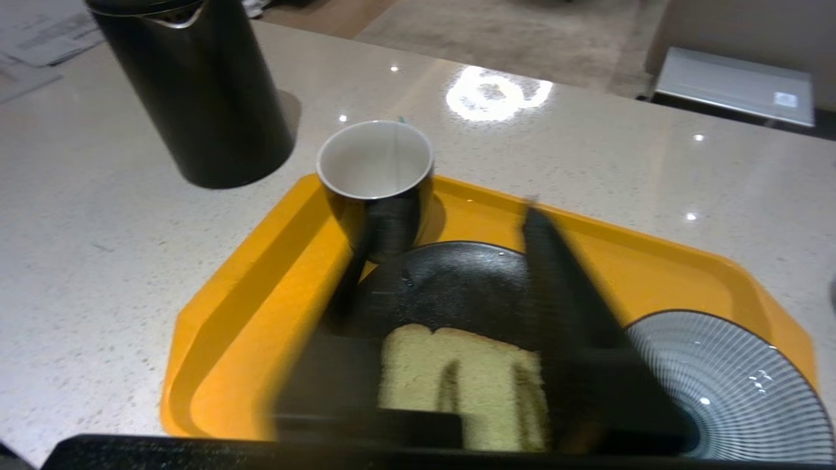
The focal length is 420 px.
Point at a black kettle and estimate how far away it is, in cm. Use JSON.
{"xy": [196, 92], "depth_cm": 37.2}
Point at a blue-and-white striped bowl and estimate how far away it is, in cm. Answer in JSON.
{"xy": [731, 385], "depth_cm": 26.5}
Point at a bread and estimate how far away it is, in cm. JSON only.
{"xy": [457, 385], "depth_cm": 28.0}
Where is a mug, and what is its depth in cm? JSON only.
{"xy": [378, 183], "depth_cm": 37.1}
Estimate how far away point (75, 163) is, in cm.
49.1
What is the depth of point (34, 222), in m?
0.43
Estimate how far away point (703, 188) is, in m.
0.42
